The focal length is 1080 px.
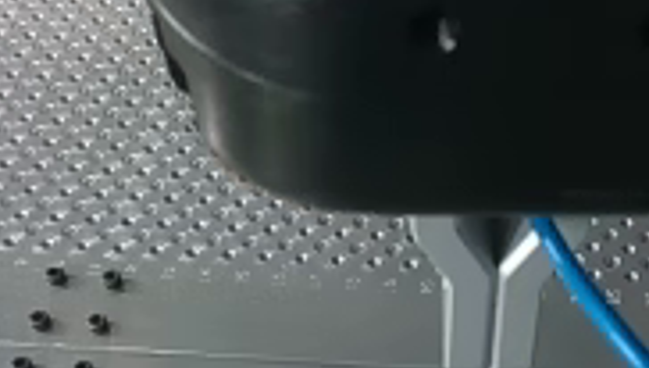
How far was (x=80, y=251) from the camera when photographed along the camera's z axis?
602mm

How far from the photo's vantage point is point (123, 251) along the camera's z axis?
600 millimetres

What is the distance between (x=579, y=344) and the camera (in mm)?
541

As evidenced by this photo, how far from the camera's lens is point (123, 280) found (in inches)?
23.07

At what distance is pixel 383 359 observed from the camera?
54.0cm

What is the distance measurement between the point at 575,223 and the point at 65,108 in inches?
12.52

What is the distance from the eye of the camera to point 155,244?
60.4 cm

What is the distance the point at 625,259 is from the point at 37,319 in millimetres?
314

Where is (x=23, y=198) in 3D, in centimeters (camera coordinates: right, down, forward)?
(-17.0, 0.9, 63.4)

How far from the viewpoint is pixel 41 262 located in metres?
0.597

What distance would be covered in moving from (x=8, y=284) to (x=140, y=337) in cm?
8.3

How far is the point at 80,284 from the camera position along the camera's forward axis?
586 mm

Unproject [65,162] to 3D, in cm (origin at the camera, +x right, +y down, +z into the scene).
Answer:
(-15.1, -1.1, 65.4)

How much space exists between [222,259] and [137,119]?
0.429 ft

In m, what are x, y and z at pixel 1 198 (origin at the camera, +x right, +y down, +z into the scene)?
(-0.182, 0.009, 0.635)

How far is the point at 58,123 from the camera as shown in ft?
2.231
